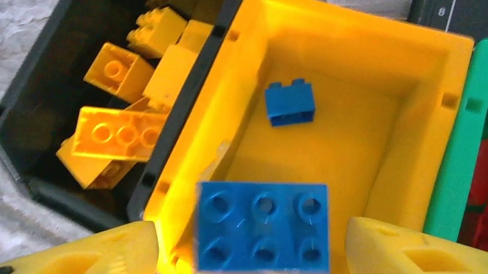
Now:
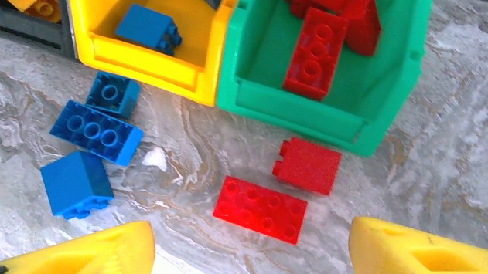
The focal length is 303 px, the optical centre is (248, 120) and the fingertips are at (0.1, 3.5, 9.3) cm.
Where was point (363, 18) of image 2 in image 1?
out of view
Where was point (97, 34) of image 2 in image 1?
[179, 252]
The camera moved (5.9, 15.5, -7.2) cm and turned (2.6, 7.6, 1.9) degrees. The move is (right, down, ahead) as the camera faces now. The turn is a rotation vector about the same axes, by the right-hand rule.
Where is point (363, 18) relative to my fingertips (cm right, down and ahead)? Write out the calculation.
Same point in image 1: out of view, so can't triangulate
Depth by eye ≈ 22.9 cm
Right of the camera = (x - centre x) · depth / focal length = (363 - 248) · 22.9 / 303 = 8.7 cm
Down from the camera = (y - centre y) · depth / focal length = (18 - 120) · 22.9 / 303 = -7.7 cm
From the fingertips = (right, down, depth) - fingertips = (8.7, -7.7, 22.9) - (0.1, 3.5, 9.3) = (8.6, -11.2, 13.6) cm
Would the fingertips close on that exact spot? no
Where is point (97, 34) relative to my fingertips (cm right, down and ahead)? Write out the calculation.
Same point in image 1: (179, 252)
Lens distortion: small
Without the rotation = (179, 252) rotated by (-2.6, -7.6, -1.9) degrees = (138, 277)
Disparity in y = 277 - 34 = 243 px
Pixels from centre = 277 - 120 = 157 px
Depth = (focal length · move down - pixels from centre · move ahead) / disparity = (303 · 15.5 - 157 · (-7.2)) / 243 = (4696.5 - (-1130.4)) / 243 = 5826.9 / 243 = 24.0 cm
Right of the camera ≈ -12.1 cm
Down from the camera ≈ -6.9 cm
From the fingertips = (right, down, depth) - fingertips = (-12.1, -6.9, 24.0) - (0.1, 3.5, 9.3) = (-12.2, -10.4, 14.7) cm
Would the fingertips close on that exact spot? no
